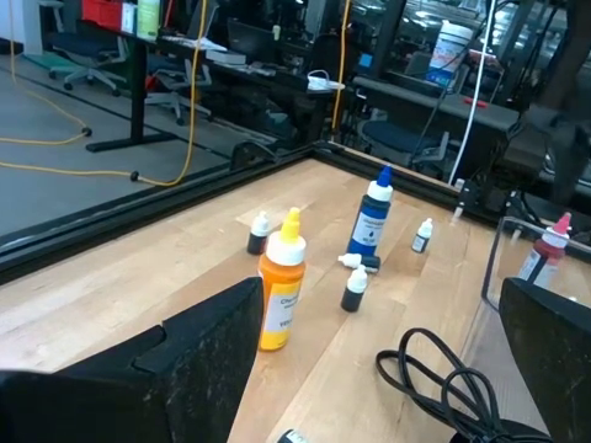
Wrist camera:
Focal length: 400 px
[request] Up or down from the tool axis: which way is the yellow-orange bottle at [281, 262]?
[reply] The gripper should go down.
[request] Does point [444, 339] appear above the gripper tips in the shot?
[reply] No.
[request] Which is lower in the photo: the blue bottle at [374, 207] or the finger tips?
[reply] The finger tips are lower in the photo.
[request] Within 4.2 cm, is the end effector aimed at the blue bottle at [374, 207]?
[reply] No
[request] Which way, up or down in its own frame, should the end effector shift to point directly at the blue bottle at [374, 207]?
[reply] Move down.
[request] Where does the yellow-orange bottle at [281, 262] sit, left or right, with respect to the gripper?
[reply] Left, no doubt.
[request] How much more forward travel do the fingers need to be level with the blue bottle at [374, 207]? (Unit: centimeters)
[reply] Around 33.5 cm forward.
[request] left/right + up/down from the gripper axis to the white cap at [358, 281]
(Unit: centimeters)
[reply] You'd move 1.1 cm right and 13.2 cm down.
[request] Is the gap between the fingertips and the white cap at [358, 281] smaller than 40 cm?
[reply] Yes
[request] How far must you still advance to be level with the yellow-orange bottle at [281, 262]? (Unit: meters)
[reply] 0.169 m in the pointing direction.
